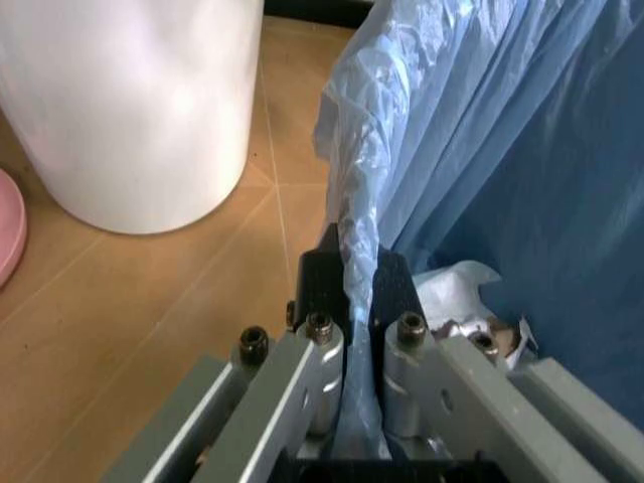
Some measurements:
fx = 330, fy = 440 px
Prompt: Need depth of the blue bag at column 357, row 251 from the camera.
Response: 10.4cm

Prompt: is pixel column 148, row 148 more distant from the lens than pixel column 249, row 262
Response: no

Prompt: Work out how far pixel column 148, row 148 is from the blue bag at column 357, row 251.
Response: 38.3cm

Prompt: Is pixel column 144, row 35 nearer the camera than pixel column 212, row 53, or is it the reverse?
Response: pixel column 144, row 35

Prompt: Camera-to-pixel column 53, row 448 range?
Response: 36.5cm

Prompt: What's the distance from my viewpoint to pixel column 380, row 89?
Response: 11.7cm

